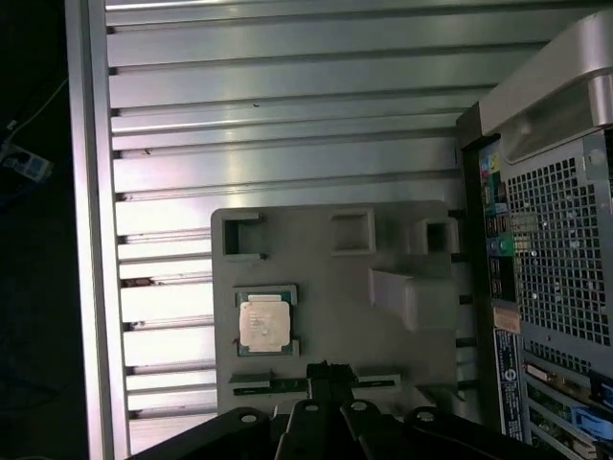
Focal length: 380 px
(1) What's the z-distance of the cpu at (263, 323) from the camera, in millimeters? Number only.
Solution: 326
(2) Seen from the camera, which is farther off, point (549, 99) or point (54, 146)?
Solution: point (54, 146)
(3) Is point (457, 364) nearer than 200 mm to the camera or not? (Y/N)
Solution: N.
